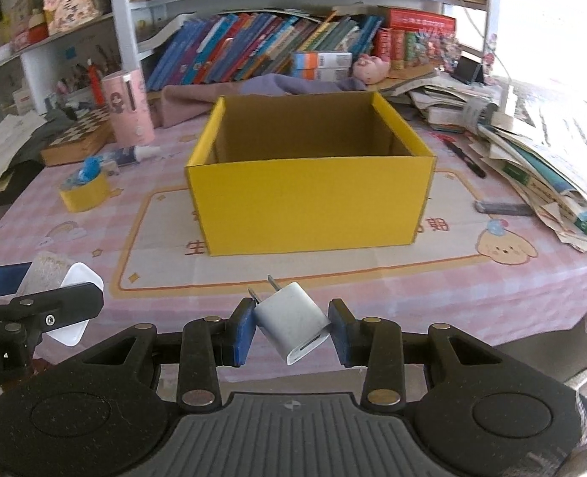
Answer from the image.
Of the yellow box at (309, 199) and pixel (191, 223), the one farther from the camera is pixel (191, 223).
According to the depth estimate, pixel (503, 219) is 15.4 inches from the camera.
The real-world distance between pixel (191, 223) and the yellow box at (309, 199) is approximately 7.0 inches.
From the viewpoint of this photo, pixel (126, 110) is 20.4 inches away.
